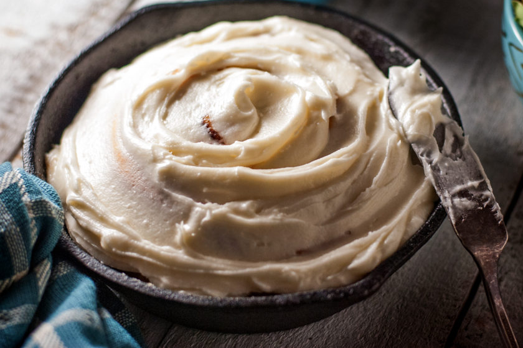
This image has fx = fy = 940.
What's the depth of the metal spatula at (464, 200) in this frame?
344 millimetres
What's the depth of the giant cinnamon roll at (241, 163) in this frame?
342 millimetres
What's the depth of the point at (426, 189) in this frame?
351 millimetres
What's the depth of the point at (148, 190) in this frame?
338 millimetres
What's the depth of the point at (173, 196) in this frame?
334 millimetres
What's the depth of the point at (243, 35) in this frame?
406 millimetres
